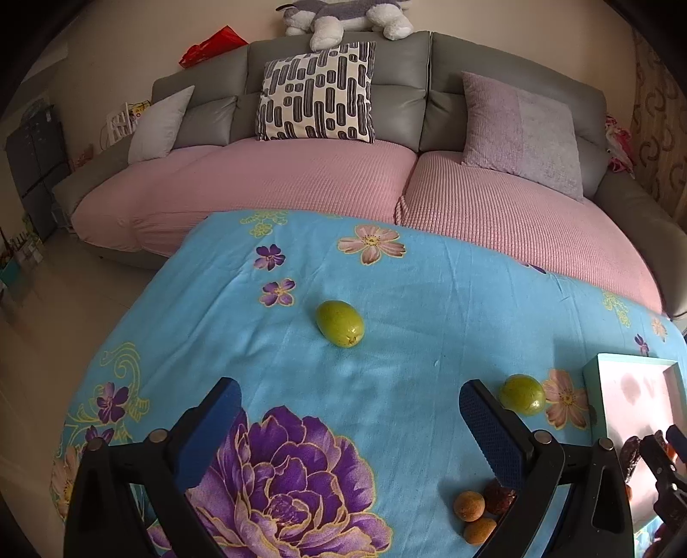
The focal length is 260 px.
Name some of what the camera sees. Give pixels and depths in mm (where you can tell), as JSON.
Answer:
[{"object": "dark date", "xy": [498, 496], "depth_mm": 133}, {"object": "blue flowered cloth", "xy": [408, 344], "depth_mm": 253}, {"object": "floor", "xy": [65, 309]}]

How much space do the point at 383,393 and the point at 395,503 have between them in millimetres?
98

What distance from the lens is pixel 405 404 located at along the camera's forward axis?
213 millimetres

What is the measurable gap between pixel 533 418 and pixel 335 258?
293 mm

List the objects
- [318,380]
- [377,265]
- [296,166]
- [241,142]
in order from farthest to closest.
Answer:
[241,142] → [296,166] → [377,265] → [318,380]

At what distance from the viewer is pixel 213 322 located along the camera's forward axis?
262 mm

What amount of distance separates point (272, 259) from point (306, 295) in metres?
0.079

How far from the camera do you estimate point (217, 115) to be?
83.8cm

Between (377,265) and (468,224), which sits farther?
(468,224)

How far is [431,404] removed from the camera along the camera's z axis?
212 millimetres

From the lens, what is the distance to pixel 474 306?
0.921 ft

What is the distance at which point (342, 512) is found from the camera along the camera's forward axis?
152 millimetres

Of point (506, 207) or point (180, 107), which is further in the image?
point (180, 107)

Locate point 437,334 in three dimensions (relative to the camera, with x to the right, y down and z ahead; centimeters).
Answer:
(9.2, 3.2, 25.9)

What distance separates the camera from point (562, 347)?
24.0 cm

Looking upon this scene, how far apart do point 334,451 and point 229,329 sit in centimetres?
16.3

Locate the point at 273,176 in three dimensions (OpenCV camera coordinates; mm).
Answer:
(-164, -278, 517)

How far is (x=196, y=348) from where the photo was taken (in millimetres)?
239
